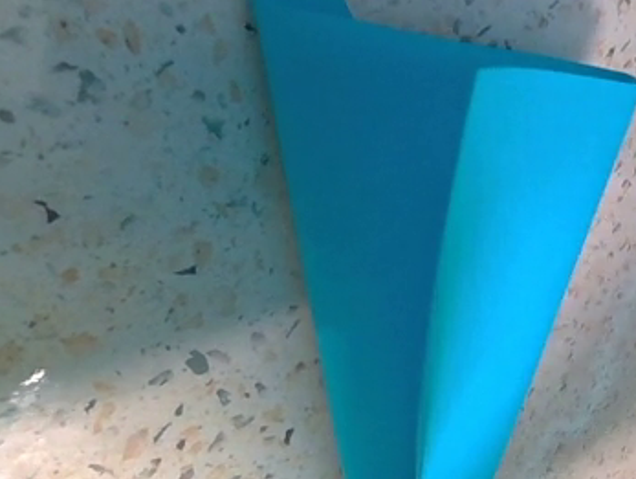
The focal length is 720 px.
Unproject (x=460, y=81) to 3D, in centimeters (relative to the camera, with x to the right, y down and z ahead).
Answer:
(1.7, -1.8, 8.2)

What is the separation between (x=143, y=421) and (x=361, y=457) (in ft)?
0.136

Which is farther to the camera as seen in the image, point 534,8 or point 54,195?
point 534,8

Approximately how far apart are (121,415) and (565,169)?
85 mm

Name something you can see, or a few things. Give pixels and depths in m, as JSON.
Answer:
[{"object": "paper plane", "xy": [426, 226], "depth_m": 0.090}]

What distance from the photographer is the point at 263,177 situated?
0.342 feet

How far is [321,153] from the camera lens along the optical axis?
0.314 feet

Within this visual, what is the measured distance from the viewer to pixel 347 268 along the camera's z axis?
10.4 cm

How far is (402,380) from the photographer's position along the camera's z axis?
110 mm

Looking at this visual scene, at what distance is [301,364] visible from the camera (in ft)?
0.411

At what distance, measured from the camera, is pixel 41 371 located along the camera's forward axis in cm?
9.5

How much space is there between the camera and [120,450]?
10.8 centimetres

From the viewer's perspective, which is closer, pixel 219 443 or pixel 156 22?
pixel 156 22

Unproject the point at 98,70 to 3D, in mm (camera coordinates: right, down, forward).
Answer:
(-24, -19, 84)

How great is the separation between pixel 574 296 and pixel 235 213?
113 millimetres

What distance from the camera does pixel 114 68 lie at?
0.085m

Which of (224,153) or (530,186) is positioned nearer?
(224,153)

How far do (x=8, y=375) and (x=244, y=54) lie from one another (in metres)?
0.050
